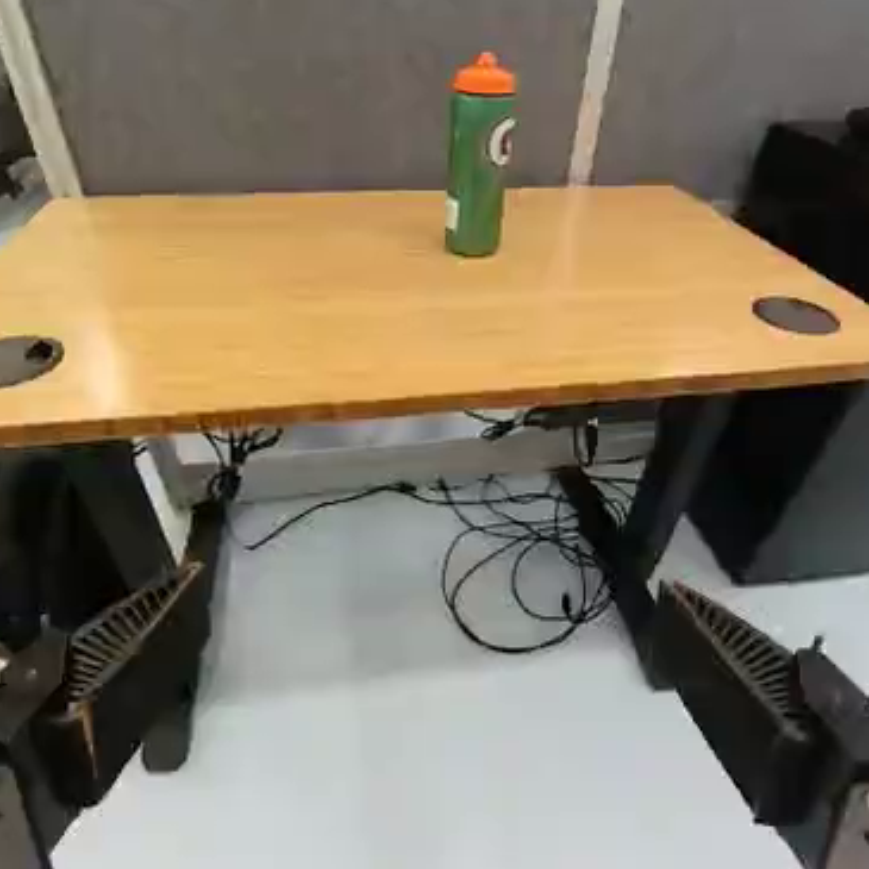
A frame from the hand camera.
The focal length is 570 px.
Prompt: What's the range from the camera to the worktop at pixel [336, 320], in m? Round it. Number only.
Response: 0.59

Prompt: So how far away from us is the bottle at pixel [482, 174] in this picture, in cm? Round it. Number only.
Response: 67

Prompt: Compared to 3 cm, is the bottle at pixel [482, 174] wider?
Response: yes

